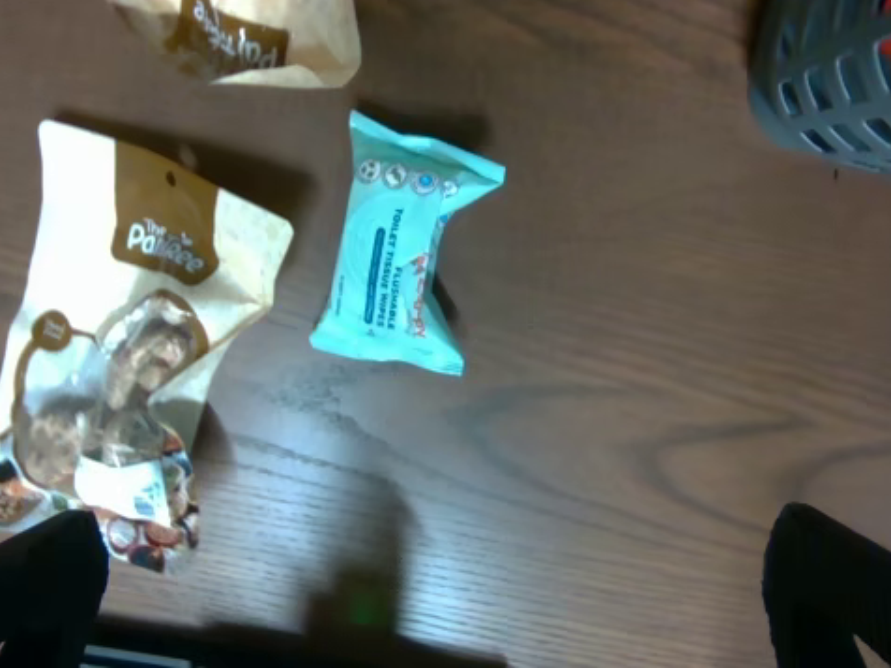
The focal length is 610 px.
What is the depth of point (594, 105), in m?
0.34
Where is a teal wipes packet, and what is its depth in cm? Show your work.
Position in the image: (418, 178)
Opposite edges: (389, 361), (428, 139)
Size in the image = √((428 − 389)² + (361 − 139)²) = 225 px
Physical size ≈ 11.7 cm
Distance from the camera = focal length × physical size ÷ size in the image = 610 × 11.7 ÷ 225 = 31.7 cm
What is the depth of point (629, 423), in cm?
36.6
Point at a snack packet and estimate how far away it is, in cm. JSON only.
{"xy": [160, 249], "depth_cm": 33.1}
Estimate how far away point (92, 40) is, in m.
0.33
